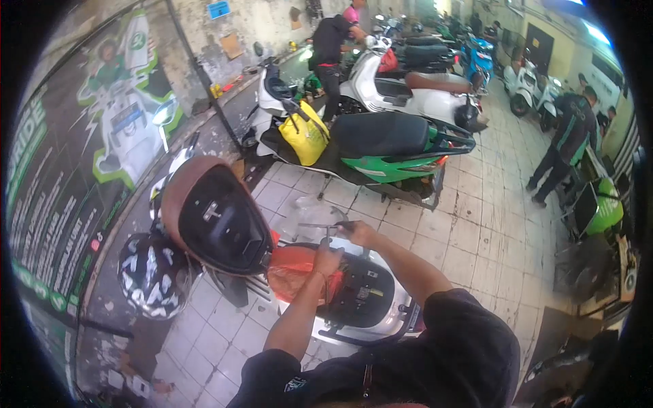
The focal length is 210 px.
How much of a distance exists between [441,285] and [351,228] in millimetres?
331

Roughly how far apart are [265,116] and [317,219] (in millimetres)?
899

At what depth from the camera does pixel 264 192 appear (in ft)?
6.729

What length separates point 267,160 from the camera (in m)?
2.446

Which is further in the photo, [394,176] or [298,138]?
[298,138]

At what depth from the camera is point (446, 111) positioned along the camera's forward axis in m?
1.539

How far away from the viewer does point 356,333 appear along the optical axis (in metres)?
0.639

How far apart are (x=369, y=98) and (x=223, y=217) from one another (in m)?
1.912

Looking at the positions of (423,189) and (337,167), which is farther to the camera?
(423,189)

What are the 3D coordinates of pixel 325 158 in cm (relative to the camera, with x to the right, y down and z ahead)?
(-1.5, -35.1, 167.6)

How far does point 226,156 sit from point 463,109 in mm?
2511

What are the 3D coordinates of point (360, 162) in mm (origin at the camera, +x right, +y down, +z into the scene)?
(222, -265, 1399)

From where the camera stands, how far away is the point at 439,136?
1.063 m

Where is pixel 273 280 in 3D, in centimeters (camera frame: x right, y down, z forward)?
(-21.3, 31.3, 77.5)

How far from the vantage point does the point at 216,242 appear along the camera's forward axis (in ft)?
2.234

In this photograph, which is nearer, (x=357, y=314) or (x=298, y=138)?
(x=357, y=314)

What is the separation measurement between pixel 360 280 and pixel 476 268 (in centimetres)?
128.0

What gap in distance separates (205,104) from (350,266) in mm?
2018

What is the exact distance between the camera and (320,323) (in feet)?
2.154

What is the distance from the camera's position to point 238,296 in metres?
1.030

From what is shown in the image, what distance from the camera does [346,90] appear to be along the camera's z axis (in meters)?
1.959

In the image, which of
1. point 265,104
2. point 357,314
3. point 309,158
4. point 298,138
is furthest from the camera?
point 309,158

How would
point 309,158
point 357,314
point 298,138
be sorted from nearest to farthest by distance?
point 357,314 < point 298,138 < point 309,158
